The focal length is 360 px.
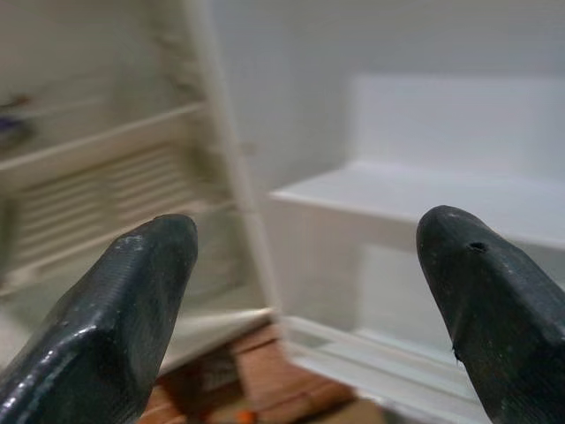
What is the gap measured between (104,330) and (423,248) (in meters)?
0.078

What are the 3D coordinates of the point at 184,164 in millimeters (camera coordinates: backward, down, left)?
(-700, -93, 197)

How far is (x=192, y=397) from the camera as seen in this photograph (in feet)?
2.776

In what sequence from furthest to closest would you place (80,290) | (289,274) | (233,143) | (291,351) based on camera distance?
(291,351)
(289,274)
(233,143)
(80,290)

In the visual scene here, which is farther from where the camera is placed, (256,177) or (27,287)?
(27,287)

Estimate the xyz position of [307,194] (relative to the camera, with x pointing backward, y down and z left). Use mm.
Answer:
(-358, -17, -21)

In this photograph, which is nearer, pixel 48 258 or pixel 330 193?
pixel 330 193

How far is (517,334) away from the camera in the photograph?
0.063 m

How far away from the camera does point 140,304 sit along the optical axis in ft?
0.218

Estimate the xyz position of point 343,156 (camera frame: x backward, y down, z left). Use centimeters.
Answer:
(-37.5, -5.8, -6.0)

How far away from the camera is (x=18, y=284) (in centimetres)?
52.0

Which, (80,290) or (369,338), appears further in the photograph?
(369,338)

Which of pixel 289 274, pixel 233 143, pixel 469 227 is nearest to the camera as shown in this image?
pixel 469 227

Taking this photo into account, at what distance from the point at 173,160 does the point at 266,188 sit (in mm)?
415

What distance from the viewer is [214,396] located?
0.847m

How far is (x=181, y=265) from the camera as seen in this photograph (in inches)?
3.55

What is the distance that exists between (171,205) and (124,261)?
53.7 centimetres

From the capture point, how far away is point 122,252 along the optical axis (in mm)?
71

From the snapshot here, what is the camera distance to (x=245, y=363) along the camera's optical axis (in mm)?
689

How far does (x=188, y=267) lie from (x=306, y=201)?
0.265m

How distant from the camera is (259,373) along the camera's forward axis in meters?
0.669

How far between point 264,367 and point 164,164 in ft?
1.423
